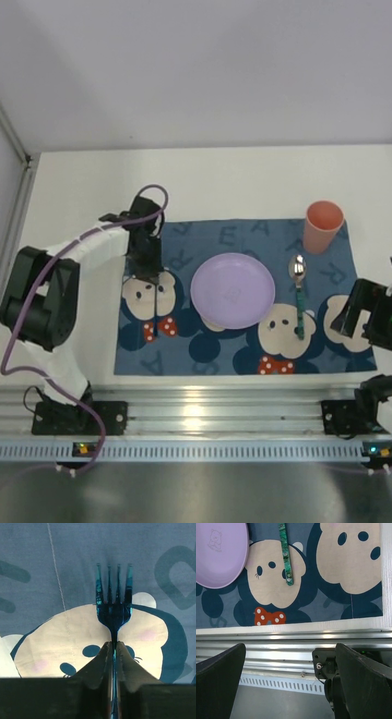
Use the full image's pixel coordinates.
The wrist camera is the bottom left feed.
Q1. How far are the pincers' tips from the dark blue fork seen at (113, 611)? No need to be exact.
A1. 3 centimeters

